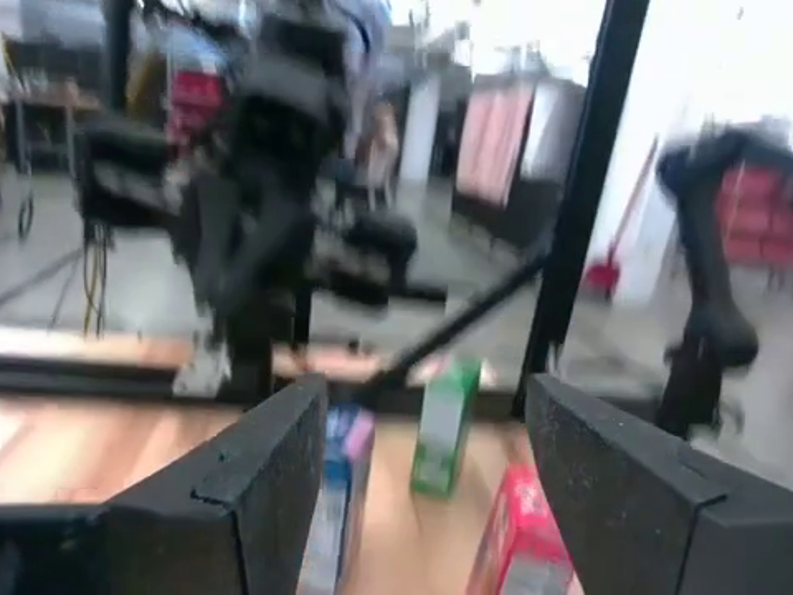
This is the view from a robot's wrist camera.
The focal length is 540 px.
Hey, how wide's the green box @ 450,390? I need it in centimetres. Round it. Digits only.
5
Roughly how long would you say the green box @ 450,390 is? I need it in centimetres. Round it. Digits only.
14
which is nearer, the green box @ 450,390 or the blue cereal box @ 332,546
blue cereal box
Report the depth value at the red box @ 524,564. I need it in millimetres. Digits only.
323
